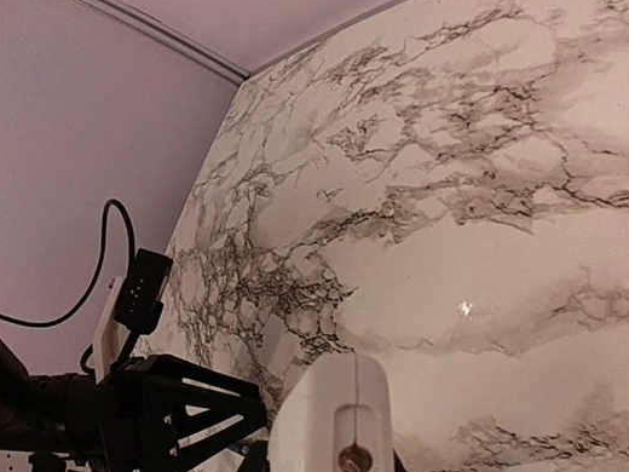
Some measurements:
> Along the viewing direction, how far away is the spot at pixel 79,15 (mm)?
Looks like 613 mm.
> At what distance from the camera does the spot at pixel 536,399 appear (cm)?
14.5 cm.
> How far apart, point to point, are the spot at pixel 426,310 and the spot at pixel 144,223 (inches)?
approx 24.9 in
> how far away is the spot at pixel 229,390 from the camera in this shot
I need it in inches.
Looks like 11.5 in.
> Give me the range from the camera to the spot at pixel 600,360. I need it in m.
The spot at pixel 600,360 sits about 0.129 m away.
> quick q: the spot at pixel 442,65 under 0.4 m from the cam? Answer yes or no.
yes
